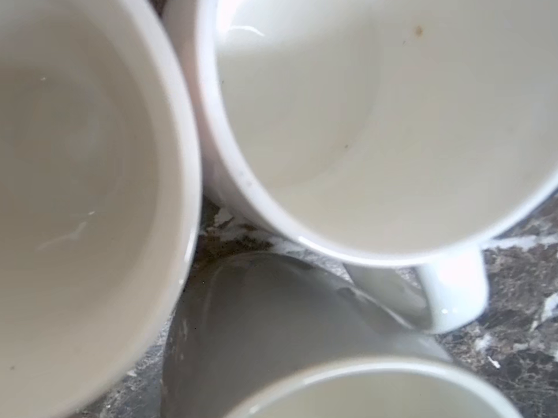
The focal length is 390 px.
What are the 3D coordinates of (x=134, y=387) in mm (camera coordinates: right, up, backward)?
(-67, -79, -166)

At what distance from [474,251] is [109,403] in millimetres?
155

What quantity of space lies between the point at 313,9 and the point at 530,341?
0.599 feet

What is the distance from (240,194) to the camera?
0.076 meters

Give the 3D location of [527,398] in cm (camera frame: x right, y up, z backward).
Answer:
(12.3, -9.3, -23.3)

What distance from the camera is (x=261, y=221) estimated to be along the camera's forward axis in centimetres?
8.2

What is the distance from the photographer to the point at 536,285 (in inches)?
8.58

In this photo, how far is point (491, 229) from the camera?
0.091 meters

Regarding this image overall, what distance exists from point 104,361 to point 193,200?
0.030m

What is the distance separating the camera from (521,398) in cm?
23.2

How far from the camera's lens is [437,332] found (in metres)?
0.117

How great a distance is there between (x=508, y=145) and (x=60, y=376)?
4.01 inches

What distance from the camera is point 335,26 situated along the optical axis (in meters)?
0.159

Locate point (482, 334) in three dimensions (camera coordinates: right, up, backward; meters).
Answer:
(0.094, -0.058, -0.216)

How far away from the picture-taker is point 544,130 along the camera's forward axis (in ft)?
0.315

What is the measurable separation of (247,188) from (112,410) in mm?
149

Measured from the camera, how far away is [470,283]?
110mm
